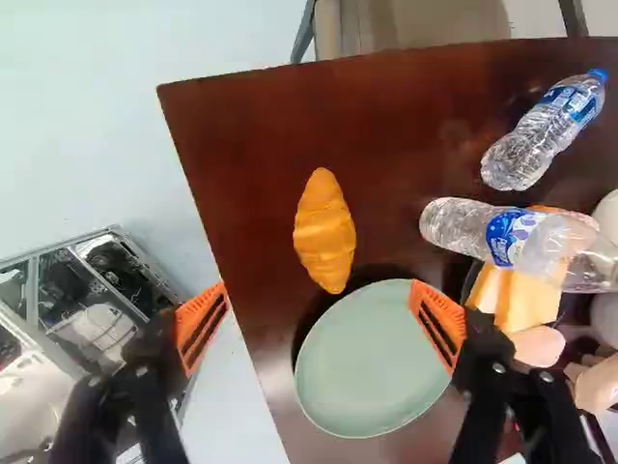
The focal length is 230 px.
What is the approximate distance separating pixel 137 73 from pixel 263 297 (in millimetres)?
1003

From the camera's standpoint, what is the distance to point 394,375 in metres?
0.357

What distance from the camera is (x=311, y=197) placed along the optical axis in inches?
9.59

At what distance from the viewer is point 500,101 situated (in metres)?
0.300

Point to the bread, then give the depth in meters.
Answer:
(530, 295), 0.335 meters

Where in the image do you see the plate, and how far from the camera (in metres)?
[373, 363], 0.343 metres

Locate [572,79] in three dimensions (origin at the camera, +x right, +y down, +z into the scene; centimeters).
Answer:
(31.6, -20.0, 27.3)

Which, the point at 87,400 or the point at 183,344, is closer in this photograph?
the point at 87,400

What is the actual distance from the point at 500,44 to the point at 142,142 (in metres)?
1.048

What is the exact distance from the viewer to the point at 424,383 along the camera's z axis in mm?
370

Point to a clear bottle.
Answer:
(474,226)

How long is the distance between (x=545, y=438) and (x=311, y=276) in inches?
8.38

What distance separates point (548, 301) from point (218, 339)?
3.838 feet

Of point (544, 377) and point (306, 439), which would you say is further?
point (306, 439)

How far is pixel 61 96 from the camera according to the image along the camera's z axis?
2.502 ft

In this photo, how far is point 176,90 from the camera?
8.62 inches

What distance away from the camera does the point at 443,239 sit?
0.906 feet

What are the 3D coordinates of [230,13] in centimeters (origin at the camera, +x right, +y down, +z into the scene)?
(-31.1, -80.8, 80.9)

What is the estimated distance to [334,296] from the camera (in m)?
0.308

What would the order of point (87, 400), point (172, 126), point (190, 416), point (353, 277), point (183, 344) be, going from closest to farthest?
point (87, 400)
point (183, 344)
point (172, 126)
point (353, 277)
point (190, 416)
